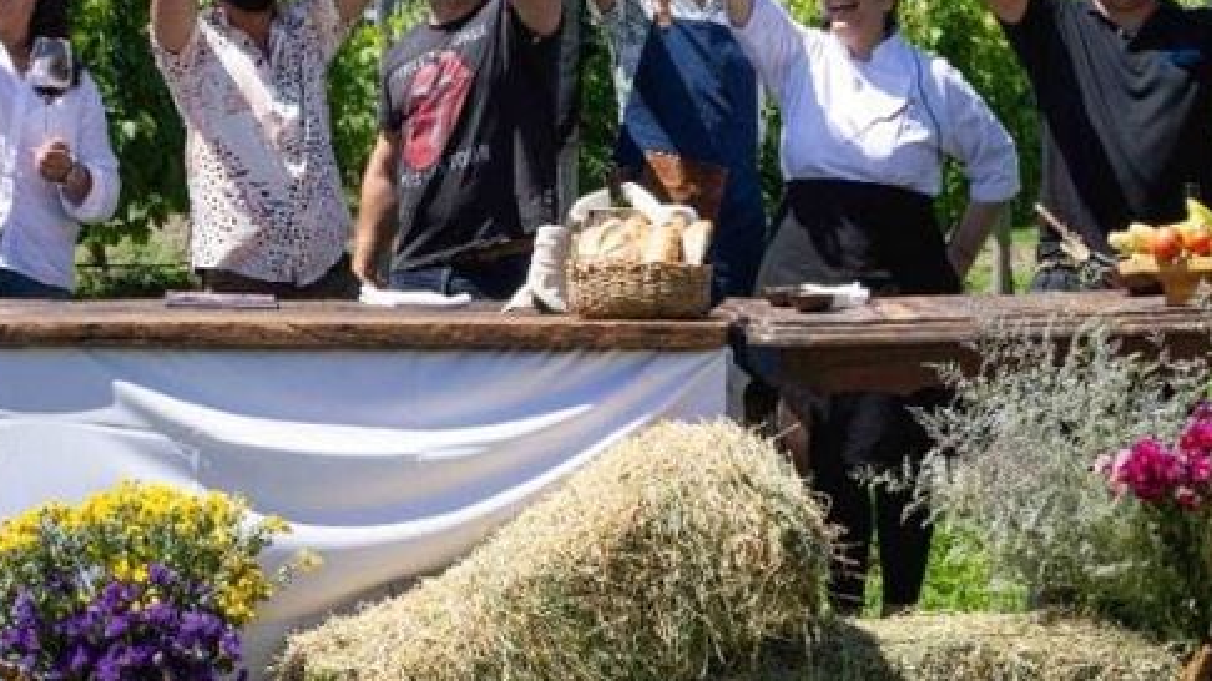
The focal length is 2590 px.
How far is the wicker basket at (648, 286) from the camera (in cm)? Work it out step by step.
Edge pixels: (565, 290), (711, 290)
True size: about 28.7 cm
Size in pixels = 711 - 565 = 146 px
Depth = focal length * true size / size in pixels = 2590 * 28.7 / 146 = 509.1 cm
